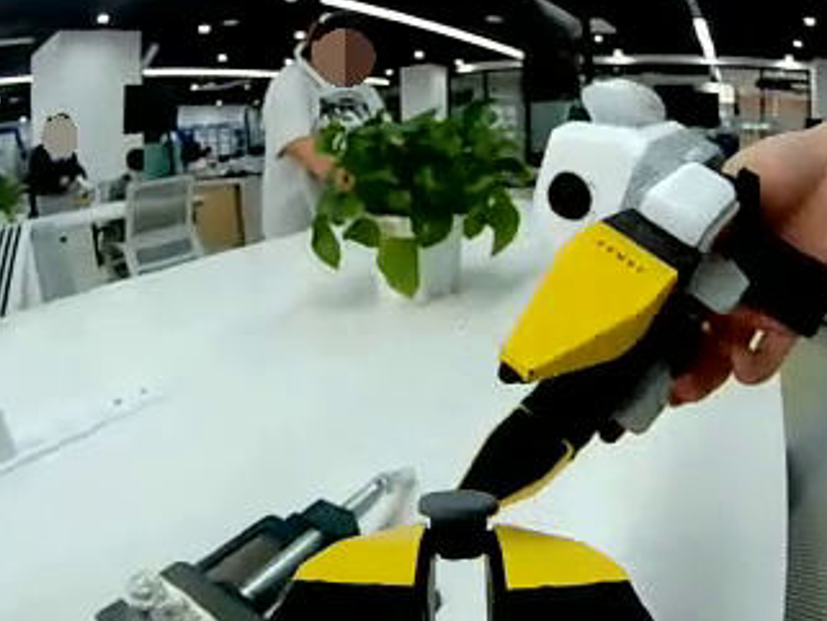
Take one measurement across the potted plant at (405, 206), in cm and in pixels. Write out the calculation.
Physical size ≈ 28.5 cm
Edge pixels: (316, 221), (509, 190)
Apparent size = √((509 − 316)² + (221 − 190)²) = 195 px
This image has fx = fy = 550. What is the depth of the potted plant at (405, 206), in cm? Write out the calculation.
Depth = focal length × physical size ÷ apparent size = 550 × 28.5 ÷ 195 = 80.4 cm
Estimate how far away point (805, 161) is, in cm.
18.7
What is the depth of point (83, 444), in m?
0.405
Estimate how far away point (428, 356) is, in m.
0.605
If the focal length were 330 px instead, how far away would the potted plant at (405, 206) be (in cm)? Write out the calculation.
Depth = focal length × physical size ÷ apparent size = 330 × 28.5 ÷ 195 = 48.2 cm
